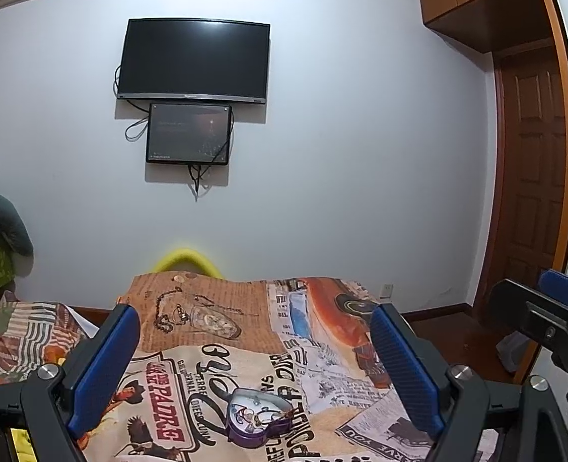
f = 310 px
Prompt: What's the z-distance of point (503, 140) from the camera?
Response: About 68.6 inches from the camera.

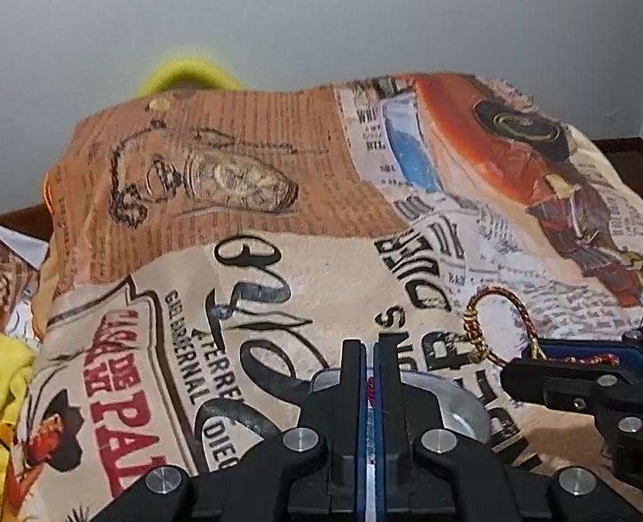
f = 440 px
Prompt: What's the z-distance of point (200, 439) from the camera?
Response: About 9.0 inches from the camera.

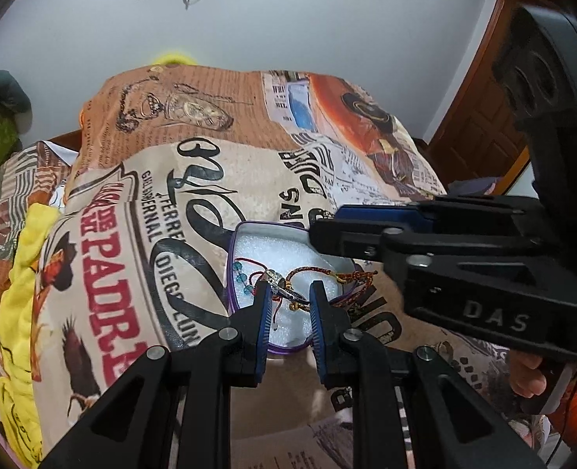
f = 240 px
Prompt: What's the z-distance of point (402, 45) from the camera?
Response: About 41.9 inches from the camera.

